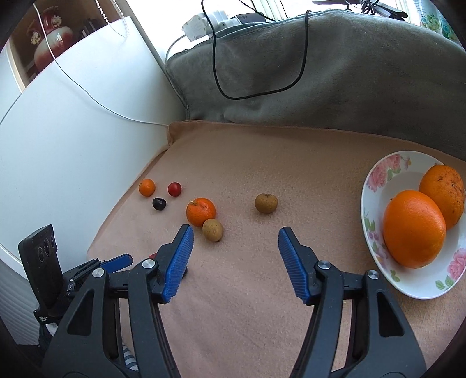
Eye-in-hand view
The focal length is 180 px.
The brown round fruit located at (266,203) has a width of 1.1 inches.
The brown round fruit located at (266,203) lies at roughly 8.2 inches from the camera.
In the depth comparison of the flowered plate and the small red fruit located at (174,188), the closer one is the flowered plate.
